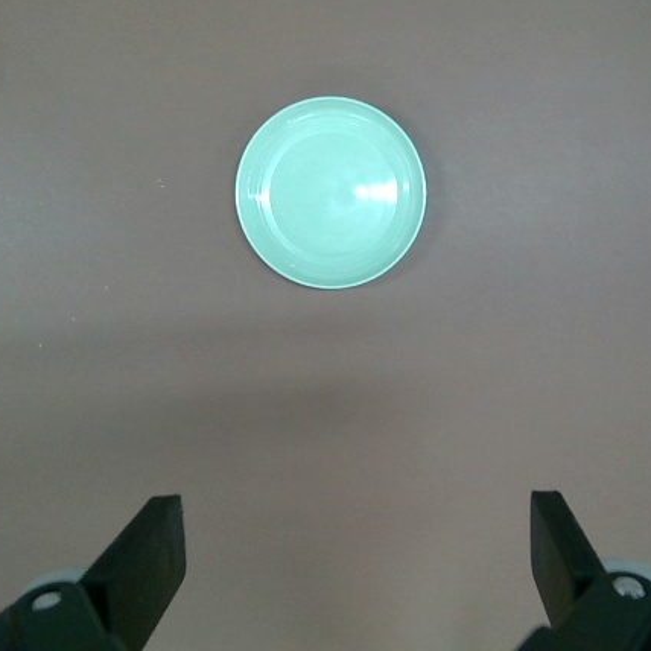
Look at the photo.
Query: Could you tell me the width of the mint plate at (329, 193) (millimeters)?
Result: Approx. 200 millimeters.
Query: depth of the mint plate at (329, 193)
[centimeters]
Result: Approx. 63 centimeters.
